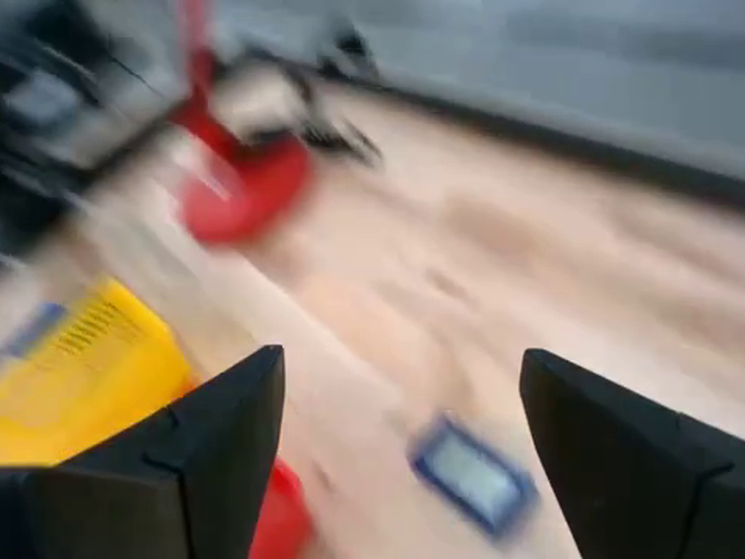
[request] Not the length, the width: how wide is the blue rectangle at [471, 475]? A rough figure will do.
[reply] Close to 4 cm.
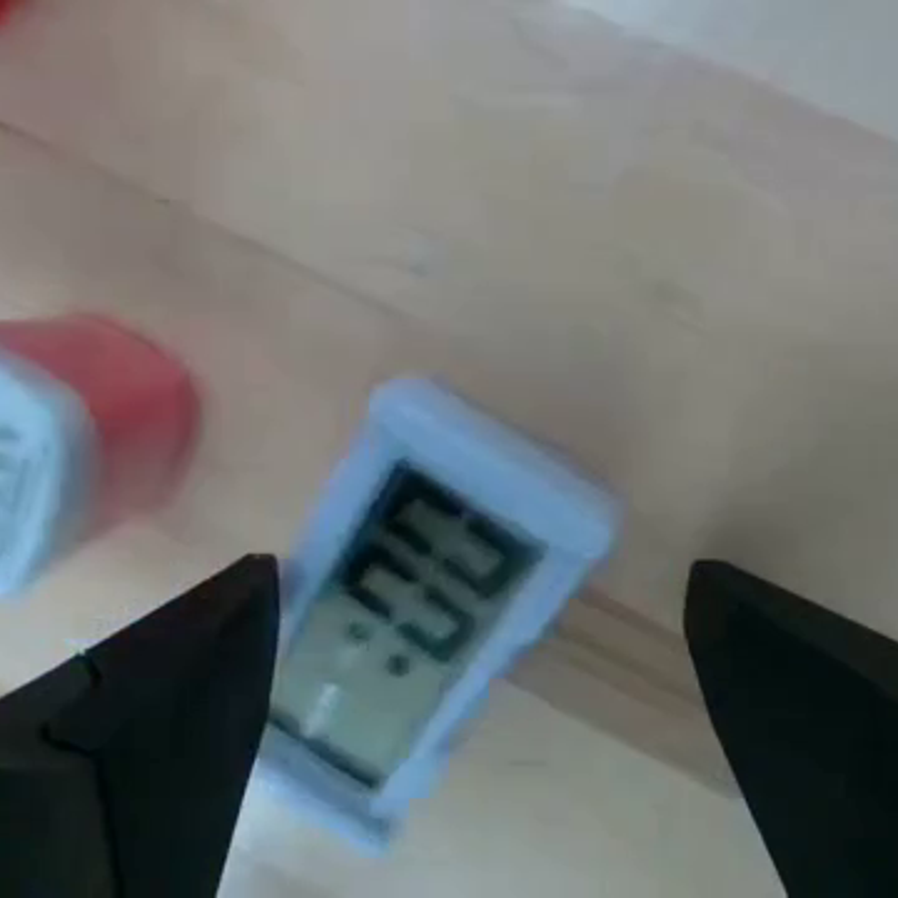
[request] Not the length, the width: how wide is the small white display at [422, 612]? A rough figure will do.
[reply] Close to 3 cm.
